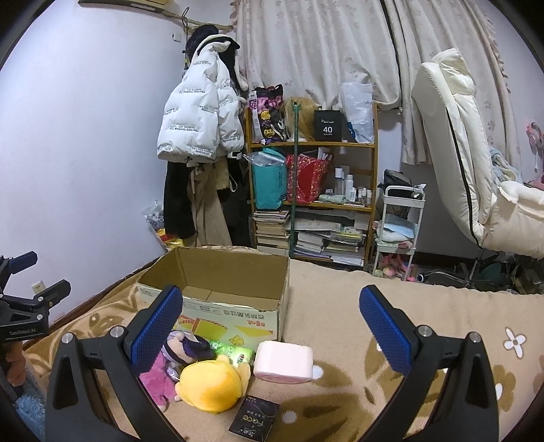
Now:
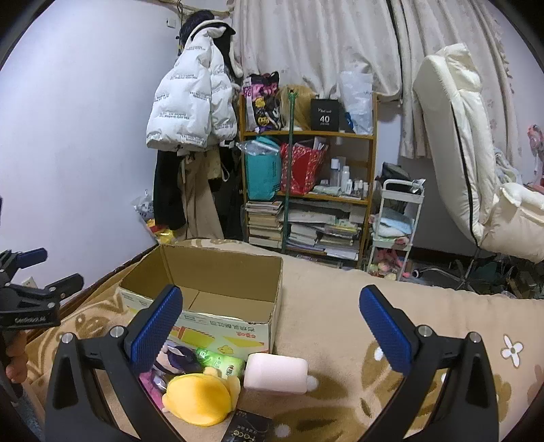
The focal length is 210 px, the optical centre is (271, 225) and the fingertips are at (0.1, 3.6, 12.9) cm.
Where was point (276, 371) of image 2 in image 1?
[284, 358]
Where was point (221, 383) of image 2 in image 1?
[233, 369]
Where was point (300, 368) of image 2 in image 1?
[306, 355]
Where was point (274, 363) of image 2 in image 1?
[282, 350]
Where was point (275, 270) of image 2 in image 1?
[282, 267]
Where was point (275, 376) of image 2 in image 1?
[282, 363]
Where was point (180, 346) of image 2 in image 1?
[195, 335]
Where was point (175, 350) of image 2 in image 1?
[191, 337]
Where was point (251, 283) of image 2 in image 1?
[260, 280]
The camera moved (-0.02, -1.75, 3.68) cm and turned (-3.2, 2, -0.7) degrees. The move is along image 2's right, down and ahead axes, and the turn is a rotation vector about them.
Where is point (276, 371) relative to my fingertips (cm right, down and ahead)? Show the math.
Match in image 1: (284, 358)
Lens distortion: too large to triangulate
Estimated depth ~ 21.3 cm
Right of the camera ~ 0.7 cm
Down from the camera ~ 18.0 cm
Offset = (right, down, depth) - fingertips = (0.7, 18.0, 21.3) - (0.1, 3.6, 12.9) = (0.6, 14.4, 8.4) cm
Is that point where the fingertips would close? no
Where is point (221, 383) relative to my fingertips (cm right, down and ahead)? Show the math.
Match in image 1: (233, 369)
Lens distortion: too large to triangulate
Estimated depth ~ 19.6 cm
Right of the camera ~ -6.0 cm
Down from the camera ~ 19.0 cm
Offset = (right, down, depth) - fingertips = (-6.0, 19.0, 19.6) - (0.1, 3.6, 12.9) = (-6.1, 15.4, 6.7) cm
Is that point where the fingertips would close? no
